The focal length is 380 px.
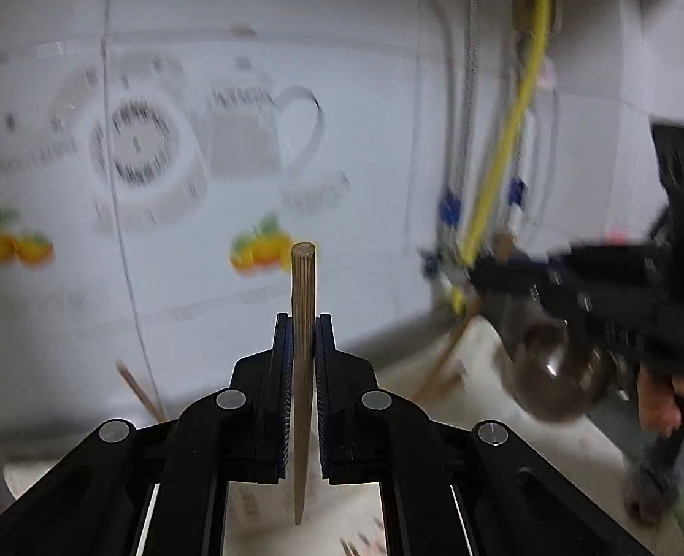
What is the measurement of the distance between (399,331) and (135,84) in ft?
1.446

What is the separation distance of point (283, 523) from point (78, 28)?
0.500 m

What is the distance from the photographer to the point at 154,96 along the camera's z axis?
24.2 centimetres

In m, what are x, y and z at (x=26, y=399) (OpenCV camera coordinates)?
(-0.310, 0.138, 0.268)

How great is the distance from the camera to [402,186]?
17.14 inches

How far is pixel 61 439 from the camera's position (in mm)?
285

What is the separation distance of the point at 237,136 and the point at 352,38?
0.506ft

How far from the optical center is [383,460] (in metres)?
0.073

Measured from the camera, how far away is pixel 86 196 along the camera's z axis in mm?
243

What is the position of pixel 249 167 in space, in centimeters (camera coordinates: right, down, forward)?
(-8.1, -9.7, 31.7)

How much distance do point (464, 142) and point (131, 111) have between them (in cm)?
35.8

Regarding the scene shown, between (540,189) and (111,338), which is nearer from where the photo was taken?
(111,338)

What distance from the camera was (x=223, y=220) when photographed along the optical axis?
32.4cm

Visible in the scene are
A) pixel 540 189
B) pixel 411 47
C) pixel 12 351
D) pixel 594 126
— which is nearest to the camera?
pixel 12 351

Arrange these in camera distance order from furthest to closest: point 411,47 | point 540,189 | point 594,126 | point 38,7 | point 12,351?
1. point 540,189
2. point 594,126
3. point 411,47
4. point 12,351
5. point 38,7

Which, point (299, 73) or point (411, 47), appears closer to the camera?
point (299, 73)

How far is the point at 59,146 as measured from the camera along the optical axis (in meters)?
0.213

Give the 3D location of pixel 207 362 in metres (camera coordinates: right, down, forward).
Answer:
(-0.141, 0.094, 0.379)

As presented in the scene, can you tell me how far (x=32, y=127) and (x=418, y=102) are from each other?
393 mm

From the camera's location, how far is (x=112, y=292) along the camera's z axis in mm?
288

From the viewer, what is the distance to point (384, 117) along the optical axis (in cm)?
37.9

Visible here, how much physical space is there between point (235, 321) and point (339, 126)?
0.224 metres

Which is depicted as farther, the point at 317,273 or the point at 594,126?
the point at 594,126
